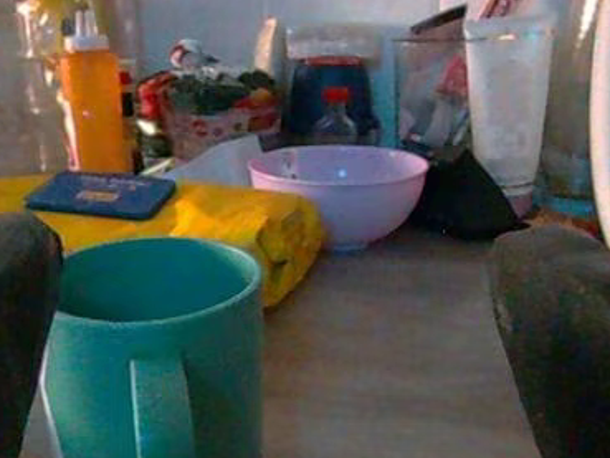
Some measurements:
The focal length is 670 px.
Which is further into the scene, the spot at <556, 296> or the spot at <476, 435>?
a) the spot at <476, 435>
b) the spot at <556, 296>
a) the spot at <476, 435>
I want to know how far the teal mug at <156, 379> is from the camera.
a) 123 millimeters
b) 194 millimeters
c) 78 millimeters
b) 194 millimeters
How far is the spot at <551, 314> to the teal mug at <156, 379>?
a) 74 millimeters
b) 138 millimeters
b) 138 millimeters
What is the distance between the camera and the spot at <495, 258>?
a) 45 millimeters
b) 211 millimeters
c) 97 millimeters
c) 97 millimeters
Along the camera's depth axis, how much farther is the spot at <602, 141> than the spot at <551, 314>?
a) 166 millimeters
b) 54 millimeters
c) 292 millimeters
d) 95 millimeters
c) 292 millimeters
